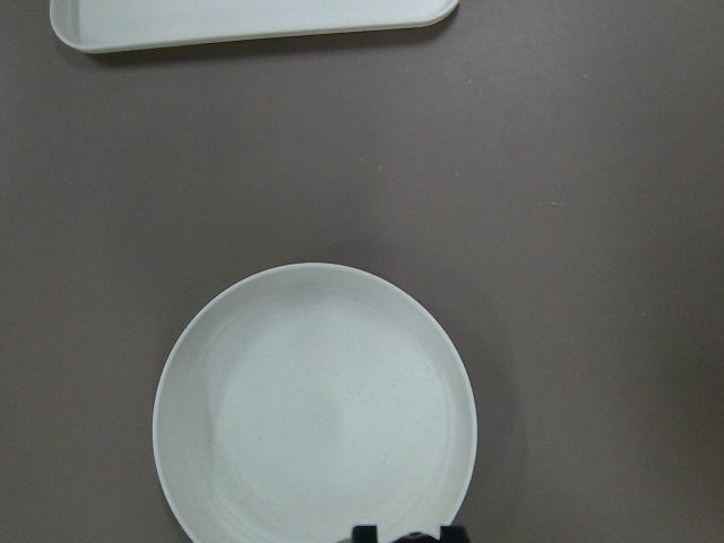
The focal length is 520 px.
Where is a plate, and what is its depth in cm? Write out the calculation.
Position in the image: (317, 408)
Opposite edges: (154, 402), (474, 402)
Size in the image = 474 - 154 = 320 px
Physical size ~ 19.8 cm
Distance from the camera = focal length * physical size / size in the image = 520 * 19.8 / 320 = 32.2 cm
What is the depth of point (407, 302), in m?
0.32
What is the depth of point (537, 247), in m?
0.35
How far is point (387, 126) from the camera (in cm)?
37.1
